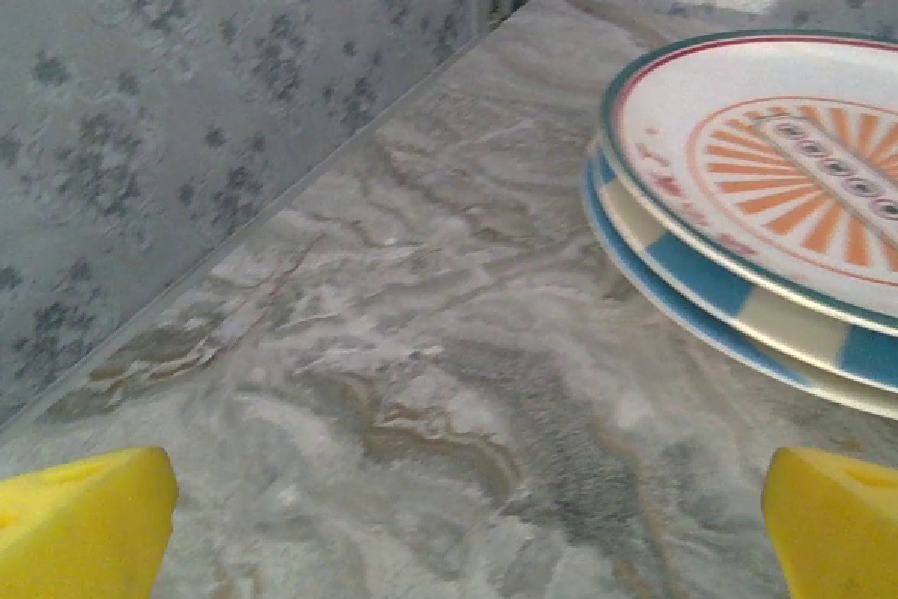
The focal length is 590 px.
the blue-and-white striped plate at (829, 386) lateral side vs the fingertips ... Right.
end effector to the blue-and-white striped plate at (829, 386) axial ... 6 cm.
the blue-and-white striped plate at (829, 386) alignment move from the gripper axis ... 10 cm right, then 3 cm down.
